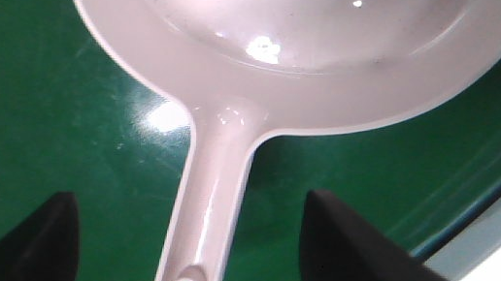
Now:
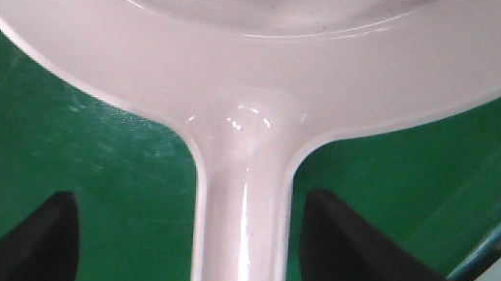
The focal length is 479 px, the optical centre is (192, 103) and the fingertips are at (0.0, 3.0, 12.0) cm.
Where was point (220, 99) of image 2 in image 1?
[216, 100]
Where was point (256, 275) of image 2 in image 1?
[215, 228]
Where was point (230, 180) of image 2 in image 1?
[210, 157]
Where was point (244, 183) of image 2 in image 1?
[219, 161]
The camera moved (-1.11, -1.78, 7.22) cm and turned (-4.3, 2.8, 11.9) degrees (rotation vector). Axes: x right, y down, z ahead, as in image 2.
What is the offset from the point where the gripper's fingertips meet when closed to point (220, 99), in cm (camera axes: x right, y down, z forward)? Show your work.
Match in image 1: (216, 100)
Lens distortion: small
Corrected for the turn = (216, 100) rotated by (4.3, -2.8, -11.9) degrees = (188, 62)
Disparity in y = 62 − 99 = -37 px
Pixels from centre = 62 − 103 = -41 px
Depth = (focal length × move down − pixels from centre × move ahead) ÷ disparity = (479 × (-1.78) − (-41) × 7.22) ÷ (-37) = (-852.62 − (-296.02)) ÷ (-37) = -556.6 ÷ (-37) = 15.0 cm
Right of the camera = (x − centre x) × depth ÷ focal length = (220 − 192) × 15.0 ÷ 479 = 0.9 cm
Down from the camera = (y − centre y) × depth ÷ focal length = (99 − 103) × 15.0 ÷ 479 = -0.1 cm
From the fingertips = (right, down, depth) − fingertips = (0.9, -0.1, 15.0) − (0.0, 3.0, 12.0) = (0.9, -3.1, 3.0) cm
Between the fingers? no
